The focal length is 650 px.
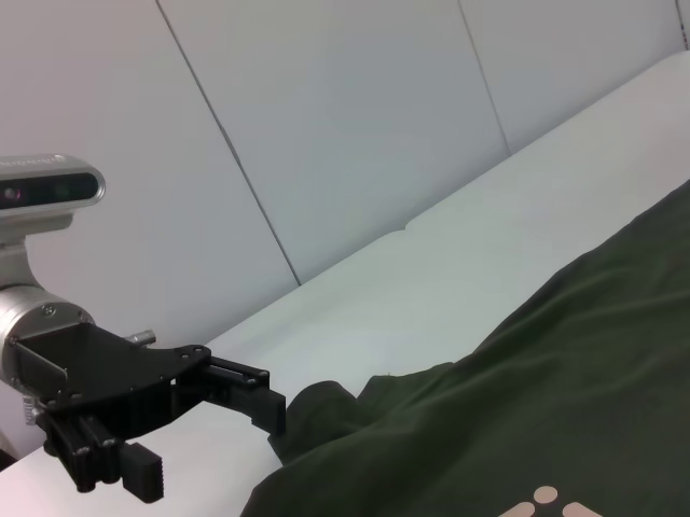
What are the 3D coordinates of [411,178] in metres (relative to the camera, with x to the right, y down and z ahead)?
(0.086, -0.119, 0.937)

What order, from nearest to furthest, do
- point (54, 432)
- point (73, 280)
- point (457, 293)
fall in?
1. point (54, 432)
2. point (457, 293)
3. point (73, 280)

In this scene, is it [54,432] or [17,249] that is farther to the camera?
[17,249]

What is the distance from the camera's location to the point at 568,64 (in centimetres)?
101.7

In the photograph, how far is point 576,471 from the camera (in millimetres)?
382

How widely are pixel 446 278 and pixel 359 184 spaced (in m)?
0.26

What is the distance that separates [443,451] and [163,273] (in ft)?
1.60

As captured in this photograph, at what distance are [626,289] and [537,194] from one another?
11.59 inches

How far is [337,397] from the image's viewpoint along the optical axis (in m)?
0.51

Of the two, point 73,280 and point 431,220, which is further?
point 431,220

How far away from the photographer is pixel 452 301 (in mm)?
645

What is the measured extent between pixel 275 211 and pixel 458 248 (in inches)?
9.91

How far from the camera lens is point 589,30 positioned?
3.345 ft

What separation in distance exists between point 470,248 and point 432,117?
268 mm

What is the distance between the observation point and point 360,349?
637 mm

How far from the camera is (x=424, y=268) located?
74.7cm

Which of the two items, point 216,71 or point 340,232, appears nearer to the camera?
point 216,71

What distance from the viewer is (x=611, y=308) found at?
51.1cm

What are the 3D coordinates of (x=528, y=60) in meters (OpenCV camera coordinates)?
(0.265, -0.300, 0.983)

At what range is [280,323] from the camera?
785mm

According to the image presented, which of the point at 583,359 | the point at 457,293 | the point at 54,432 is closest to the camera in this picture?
the point at 54,432

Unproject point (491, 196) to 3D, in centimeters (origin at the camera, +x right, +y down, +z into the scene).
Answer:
(18.5, -8.6, 86.5)

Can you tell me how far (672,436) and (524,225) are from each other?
0.39m
